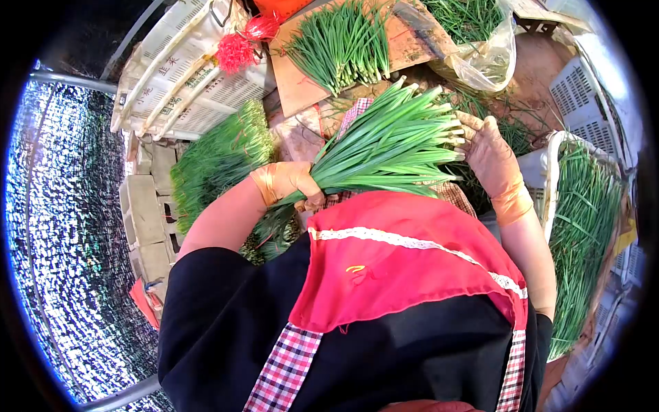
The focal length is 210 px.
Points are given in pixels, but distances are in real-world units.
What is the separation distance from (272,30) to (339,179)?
2.003ft

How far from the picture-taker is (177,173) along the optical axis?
1026 mm

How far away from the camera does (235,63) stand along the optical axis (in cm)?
49.4

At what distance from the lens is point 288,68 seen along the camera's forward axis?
0.564 m

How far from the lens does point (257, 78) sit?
0.721m

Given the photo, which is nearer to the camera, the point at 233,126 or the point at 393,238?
the point at 393,238

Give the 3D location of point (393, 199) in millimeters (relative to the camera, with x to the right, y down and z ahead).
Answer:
(68, -7, 218)

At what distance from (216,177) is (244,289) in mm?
894

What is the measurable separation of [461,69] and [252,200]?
1.981 feet

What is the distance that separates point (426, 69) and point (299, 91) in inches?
19.74

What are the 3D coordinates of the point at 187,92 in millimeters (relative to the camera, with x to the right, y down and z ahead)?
(-538, -422, 582)

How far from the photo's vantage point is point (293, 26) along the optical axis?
545 millimetres

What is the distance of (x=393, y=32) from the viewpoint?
43.5 centimetres

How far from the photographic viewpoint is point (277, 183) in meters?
0.322

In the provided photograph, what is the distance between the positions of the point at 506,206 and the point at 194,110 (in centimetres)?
103.9

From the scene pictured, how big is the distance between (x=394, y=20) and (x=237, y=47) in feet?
1.551

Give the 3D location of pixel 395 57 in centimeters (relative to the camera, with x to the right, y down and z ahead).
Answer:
(17.8, -39.8, 44.8)

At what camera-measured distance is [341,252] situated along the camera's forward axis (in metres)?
0.173

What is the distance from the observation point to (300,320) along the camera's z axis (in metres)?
0.131

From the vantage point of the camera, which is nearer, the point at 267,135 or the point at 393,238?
the point at 393,238
